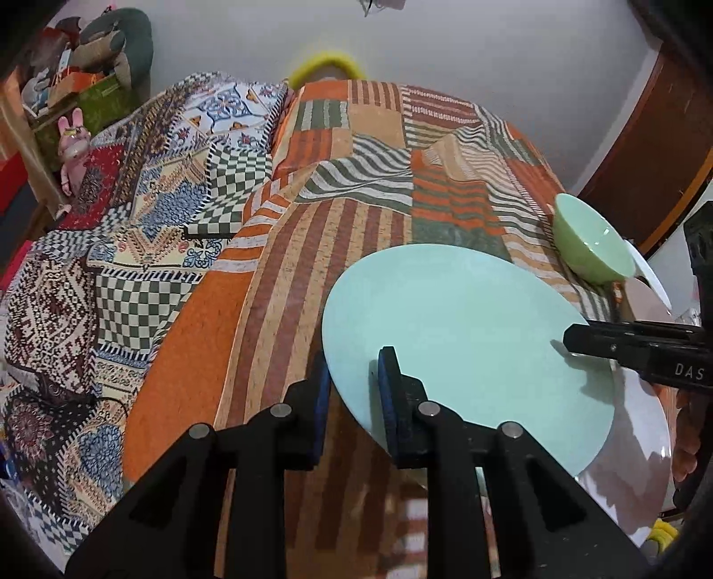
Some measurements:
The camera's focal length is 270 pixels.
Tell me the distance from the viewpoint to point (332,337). 5.1 inches
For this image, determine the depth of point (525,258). 9.9 inches
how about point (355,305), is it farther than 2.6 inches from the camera yes
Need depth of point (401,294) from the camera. 6.3 inches
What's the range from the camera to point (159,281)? 10.7 inches
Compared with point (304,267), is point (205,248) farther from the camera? yes
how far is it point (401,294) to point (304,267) 3.3 inches
